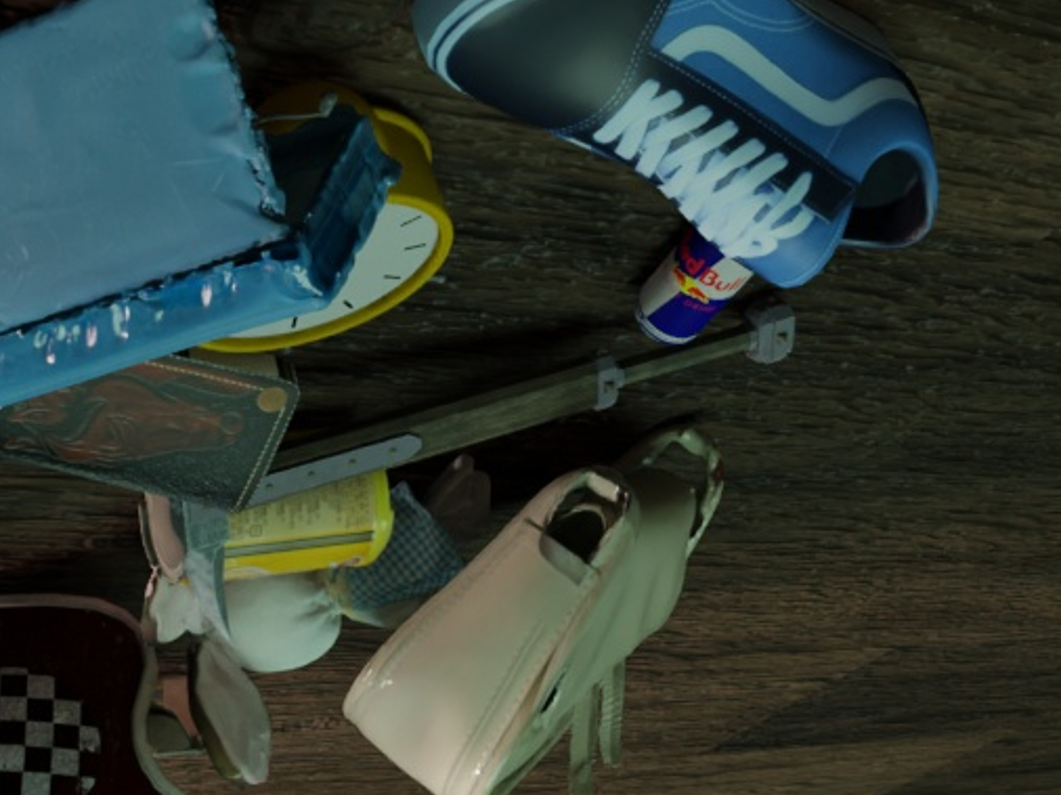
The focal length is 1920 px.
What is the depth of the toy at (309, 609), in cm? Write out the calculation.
Opposite edges: (137, 510), (490, 510)
Real size: about 18.1 cm
Apparent size = 490 - 137 = 353 px
Depth = focal length * real size / apparent size = 1920 * 18.1 / 353 = 98.4 cm
